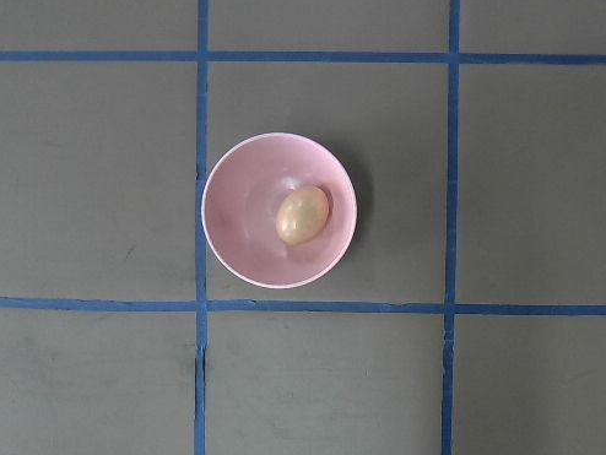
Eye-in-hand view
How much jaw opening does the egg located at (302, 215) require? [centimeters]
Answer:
6 cm
